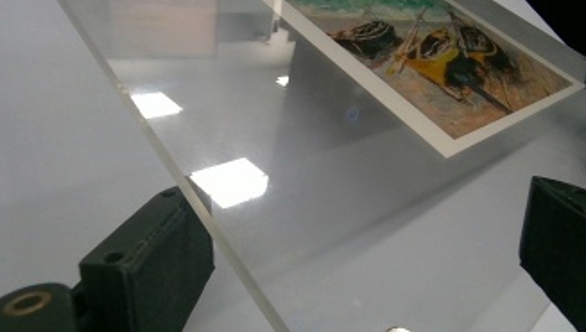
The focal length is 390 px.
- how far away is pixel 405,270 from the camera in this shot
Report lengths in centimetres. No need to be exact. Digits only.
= 16
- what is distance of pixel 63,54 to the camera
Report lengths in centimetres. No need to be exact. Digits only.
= 15
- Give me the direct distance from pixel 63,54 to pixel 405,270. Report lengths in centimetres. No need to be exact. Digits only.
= 16
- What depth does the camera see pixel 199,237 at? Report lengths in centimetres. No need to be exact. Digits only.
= 9
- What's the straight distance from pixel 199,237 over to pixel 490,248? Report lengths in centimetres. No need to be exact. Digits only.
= 16
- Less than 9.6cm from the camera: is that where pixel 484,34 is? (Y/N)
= N.
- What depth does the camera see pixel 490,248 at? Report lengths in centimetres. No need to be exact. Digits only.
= 19
